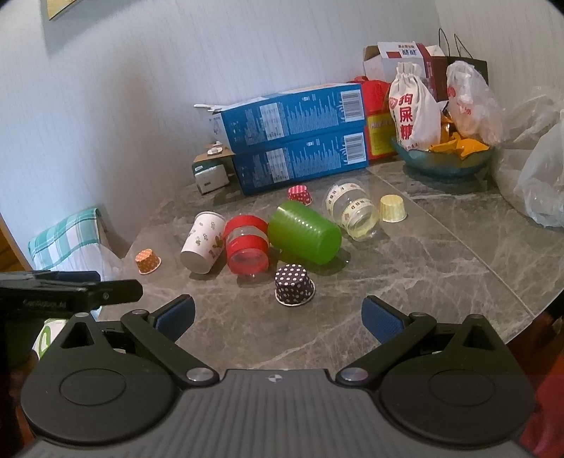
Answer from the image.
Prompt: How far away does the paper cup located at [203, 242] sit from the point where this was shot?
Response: 37.2cm

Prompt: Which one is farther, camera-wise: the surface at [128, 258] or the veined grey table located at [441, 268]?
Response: the surface at [128, 258]

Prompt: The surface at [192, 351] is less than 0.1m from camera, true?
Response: no

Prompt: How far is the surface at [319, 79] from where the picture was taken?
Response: 70.9cm

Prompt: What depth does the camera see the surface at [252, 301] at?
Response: 31.9cm

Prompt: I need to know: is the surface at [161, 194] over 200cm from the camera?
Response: no

